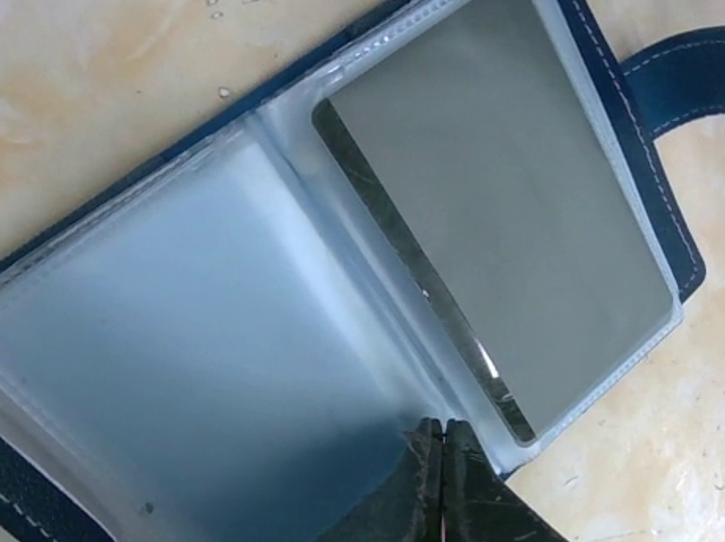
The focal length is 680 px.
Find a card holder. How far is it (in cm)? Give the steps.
Position in the image: (397, 255)
Edges: (12, 531), (650, 102)
Size in pixels = sqrt((650 - 12)**2 + (531 - 102)**2) = 769 px
Real size ~ 16.2 cm
Distance = focal length * real size / size in pixels = 680 * 16.2 / 769 = 14.3 cm
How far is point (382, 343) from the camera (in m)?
0.14
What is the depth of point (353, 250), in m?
0.13
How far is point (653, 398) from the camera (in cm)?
19.2
